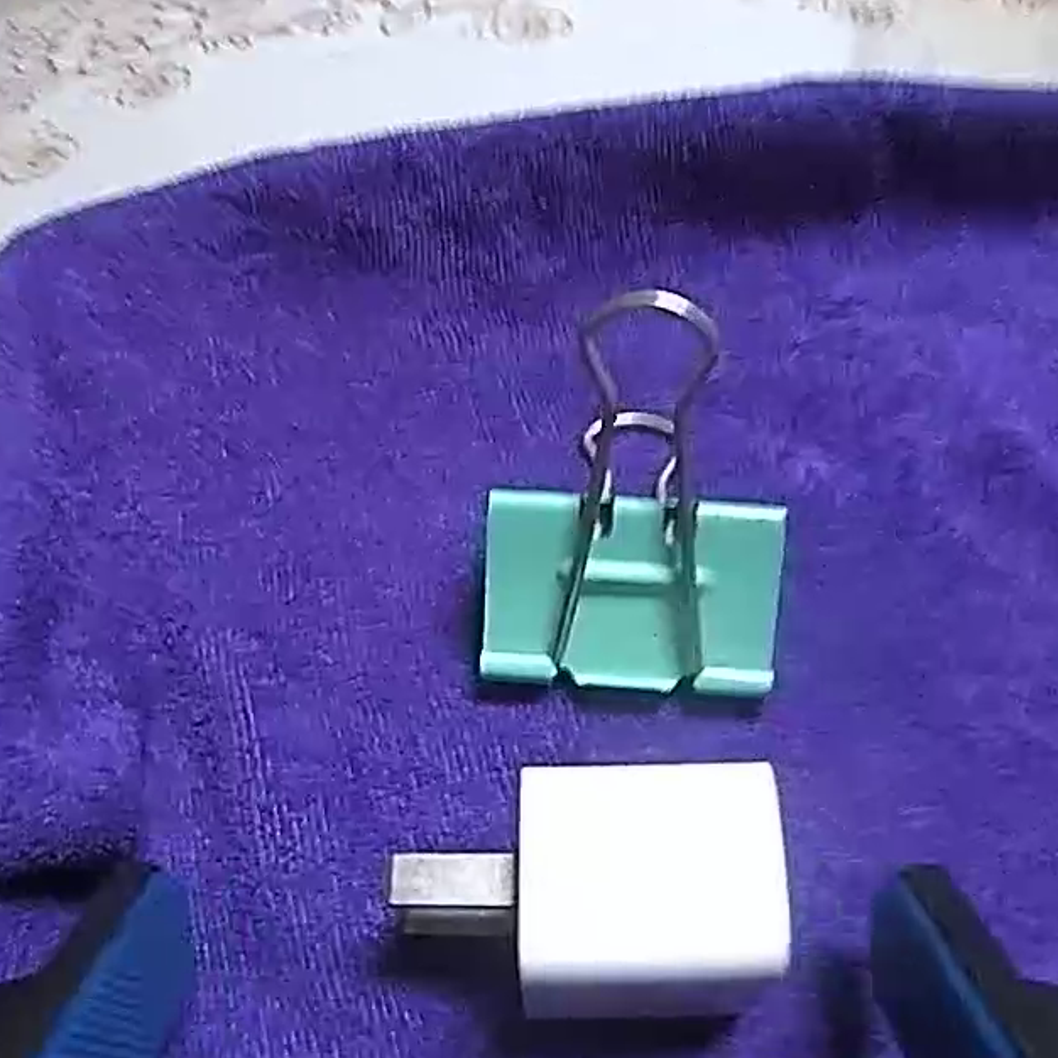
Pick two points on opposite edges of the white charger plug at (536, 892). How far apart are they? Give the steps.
Real span ≈ 4.4 cm
Opposite edges: (389, 895), (786, 887)
Apparent span = √((786 − 389)² + (895 − 887)²) = 397 px
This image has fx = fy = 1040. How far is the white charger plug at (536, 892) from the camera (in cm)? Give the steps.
Distance = focal length × real span / apparent span = 1040 × 4.4 / 397 = 11.5 cm
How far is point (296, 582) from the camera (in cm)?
15.9
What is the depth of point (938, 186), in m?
0.200
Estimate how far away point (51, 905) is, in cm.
11.0
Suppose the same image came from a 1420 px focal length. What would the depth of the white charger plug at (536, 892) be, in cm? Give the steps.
Distance = focal length × real span / apparent span = 1420 × 4.4 / 397 = 15.7 cm
